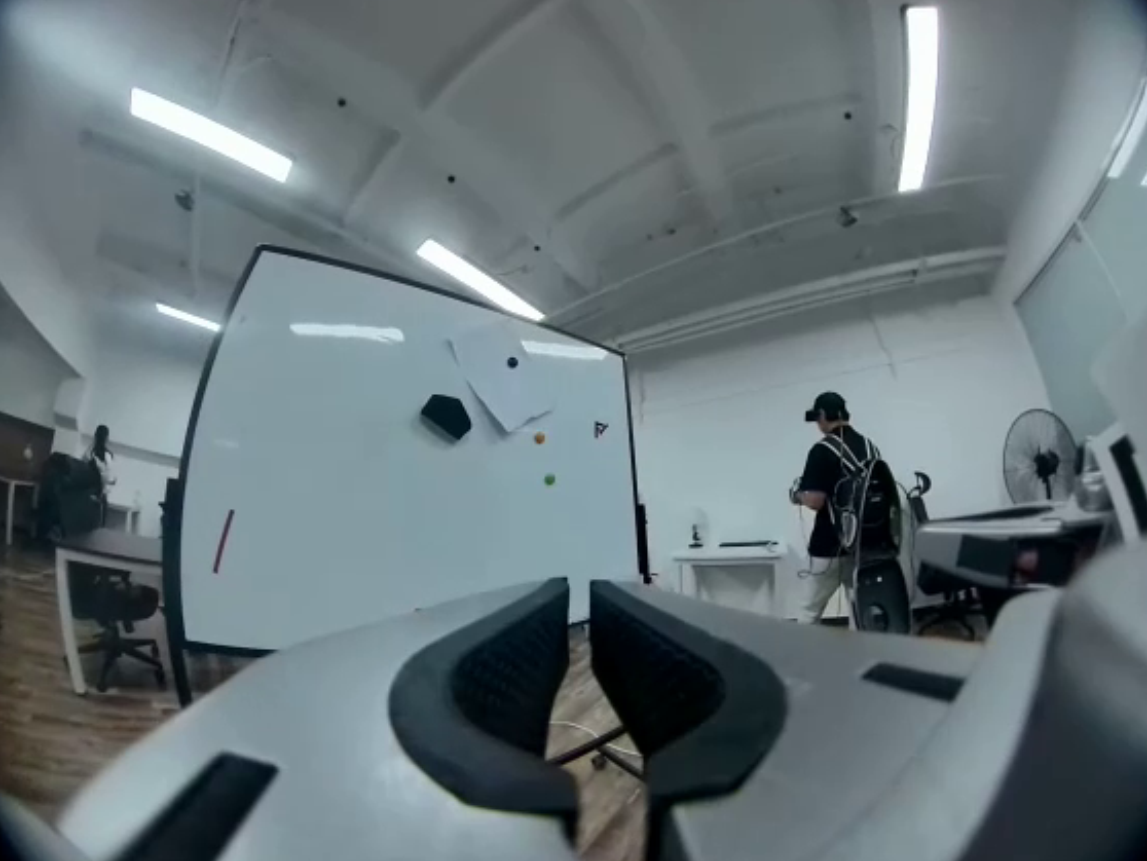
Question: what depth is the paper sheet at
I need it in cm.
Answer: about 85.2 cm

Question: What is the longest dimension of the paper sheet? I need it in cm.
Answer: about 29.3 cm

